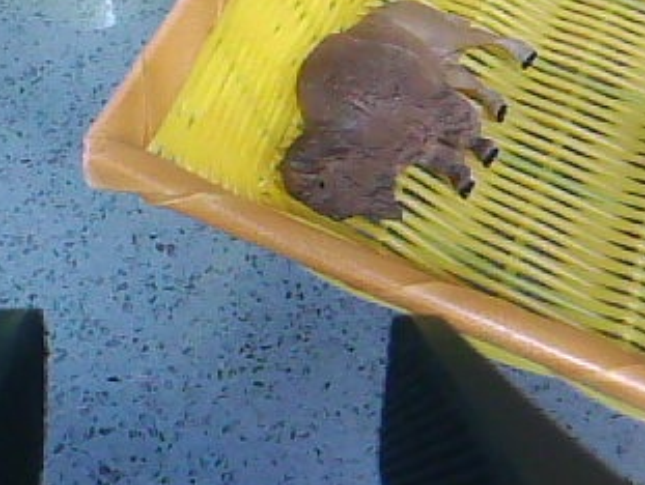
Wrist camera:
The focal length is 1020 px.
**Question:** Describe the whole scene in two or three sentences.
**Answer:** A yellow woven basket with an orange-brown rim sits on a bluish-grey speckled surface. Inside it, a brown toy animal resembling a bison lies on its side with its legs pointing to the right. Two dark gripper fingers reach in from the bottom of the view.

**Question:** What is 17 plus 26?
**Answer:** It's 43.

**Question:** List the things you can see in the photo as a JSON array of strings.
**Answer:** ["brown toy animal", "yellow woven basket", "speckled surface", "dark gripper fingers"]

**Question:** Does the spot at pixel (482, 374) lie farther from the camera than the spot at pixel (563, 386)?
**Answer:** no

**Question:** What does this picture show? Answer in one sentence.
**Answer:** A brown toy animal that looks like a bison lies on its side in a yellow woven basket with an orange-brown rim, seen past the dark fingers of a gripper.

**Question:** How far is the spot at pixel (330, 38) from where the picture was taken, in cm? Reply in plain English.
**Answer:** Roughly 31cm.

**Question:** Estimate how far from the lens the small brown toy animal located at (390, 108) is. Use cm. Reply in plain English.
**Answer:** Looks like 29cm.

